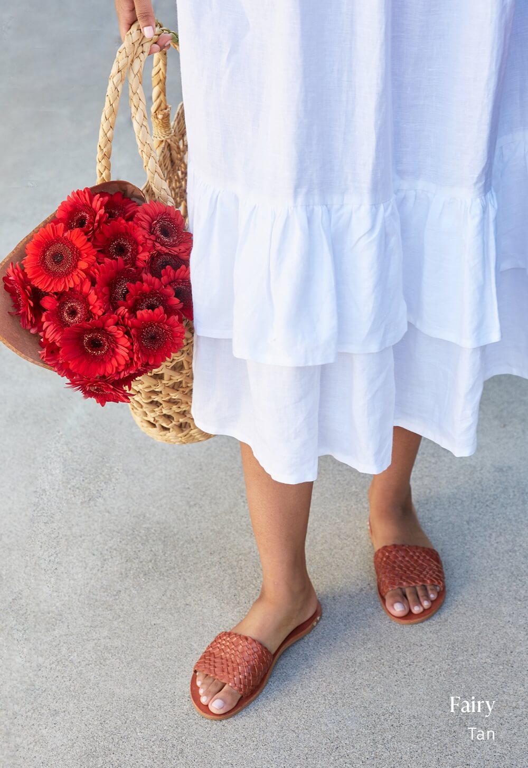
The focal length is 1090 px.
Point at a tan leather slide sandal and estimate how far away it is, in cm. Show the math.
Location: (243, 665)
Opposite edges: (190, 697), (321, 611)
Size in the image = sqrt((321 - 190)^2 + (697 - 611)^2) = 157 px
Real size ≈ 22.9 cm
Distance from the camera = focal length * real size / size in the image = 1090 * 22.9 / 157 = 159.0 cm
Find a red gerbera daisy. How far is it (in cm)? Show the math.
Location: (57, 257)
Opposite edges: (28, 274), (88, 242)
Size in the image = sqrt((88 - 28)^2 + (274 - 242)^2) = 68 px
Real size ≈ 8.2 cm
Distance from the camera = focal length * real size / size in the image = 1090 * 8.2 / 68 = 131.4 cm
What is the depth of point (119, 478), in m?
1.934
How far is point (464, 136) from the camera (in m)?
1.261
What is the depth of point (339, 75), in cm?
120.8
